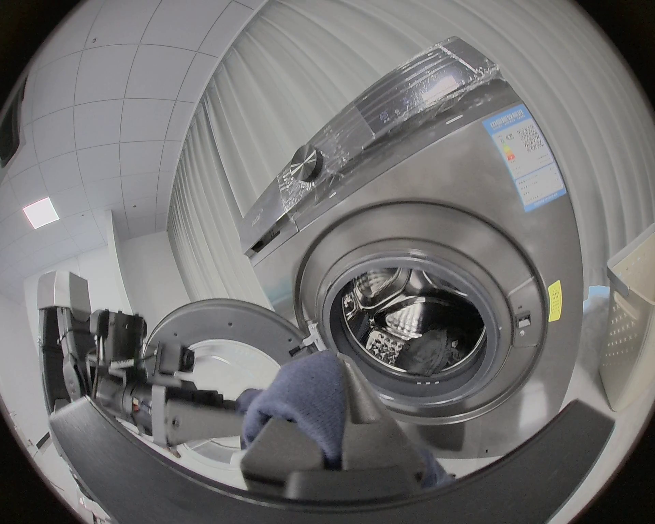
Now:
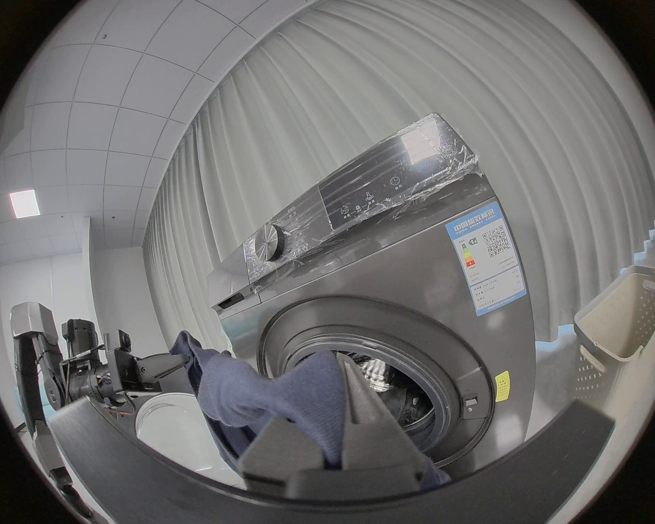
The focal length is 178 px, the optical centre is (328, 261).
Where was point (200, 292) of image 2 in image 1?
[228, 261]
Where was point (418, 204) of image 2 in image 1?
[453, 103]
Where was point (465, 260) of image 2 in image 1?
[506, 154]
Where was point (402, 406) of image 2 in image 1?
[443, 346]
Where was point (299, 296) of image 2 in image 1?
[340, 212]
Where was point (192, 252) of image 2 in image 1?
[217, 224]
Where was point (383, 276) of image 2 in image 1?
[428, 174]
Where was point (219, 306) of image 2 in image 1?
[252, 250]
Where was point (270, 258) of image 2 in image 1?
[308, 178]
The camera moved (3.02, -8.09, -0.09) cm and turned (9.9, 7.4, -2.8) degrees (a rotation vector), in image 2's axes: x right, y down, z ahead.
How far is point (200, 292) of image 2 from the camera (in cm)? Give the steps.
Match in image 1: (228, 261)
Lens distortion: too large to triangulate
Estimated depth ≈ 140.9 cm
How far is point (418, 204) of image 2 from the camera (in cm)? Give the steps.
Match in image 1: (453, 103)
Lens distortion: too large to triangulate
Estimated depth ≈ 17.7 cm
